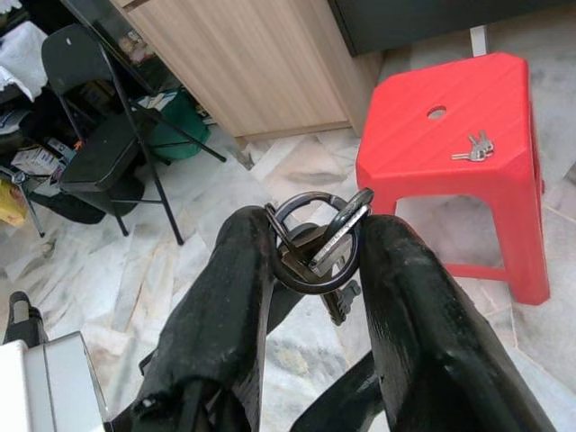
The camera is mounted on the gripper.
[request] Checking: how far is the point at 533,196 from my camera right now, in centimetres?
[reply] approx. 58.4 centimetres
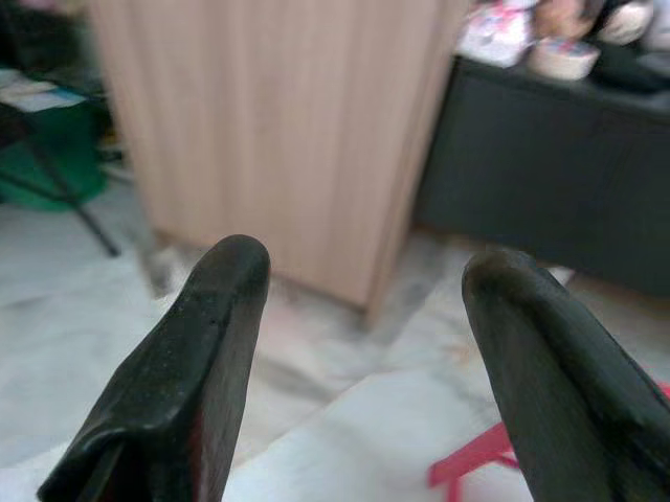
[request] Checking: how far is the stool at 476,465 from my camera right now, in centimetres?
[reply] approx. 63.4 centimetres
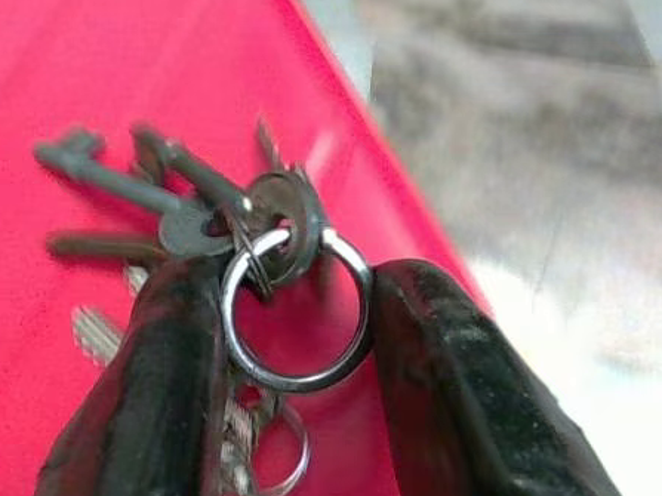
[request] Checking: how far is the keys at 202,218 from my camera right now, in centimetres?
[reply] approx. 11.2 centimetres
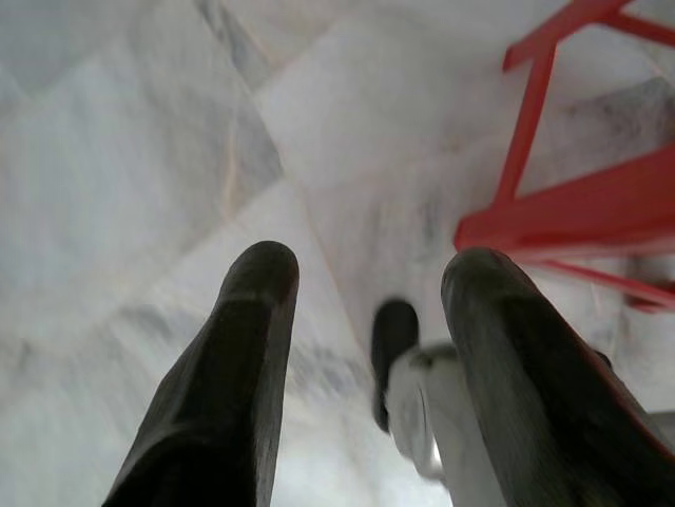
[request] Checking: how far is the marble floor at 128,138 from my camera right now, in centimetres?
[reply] approx. 68.1 centimetres
